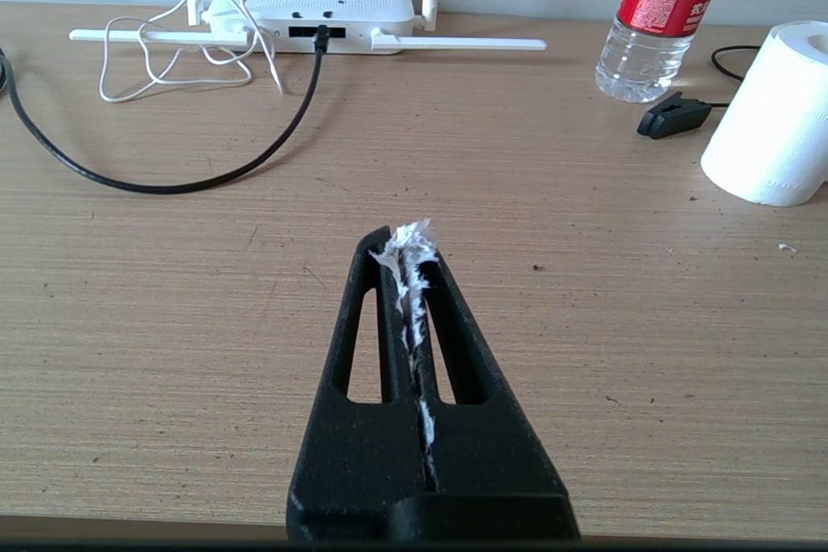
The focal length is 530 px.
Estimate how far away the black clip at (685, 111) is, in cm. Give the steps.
Actual size ≈ 6.5 cm
Endpoints: (639, 124), (712, 104)
Size in the image = √((712 − 639)² + (124 − 104)²) = 76 px
Distance from the camera = focal length × actual size / size in the image = 530 × 6.5 / 76 = 45.3 cm
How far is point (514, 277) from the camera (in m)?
0.334
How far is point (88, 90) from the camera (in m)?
0.471
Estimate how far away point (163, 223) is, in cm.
35.5
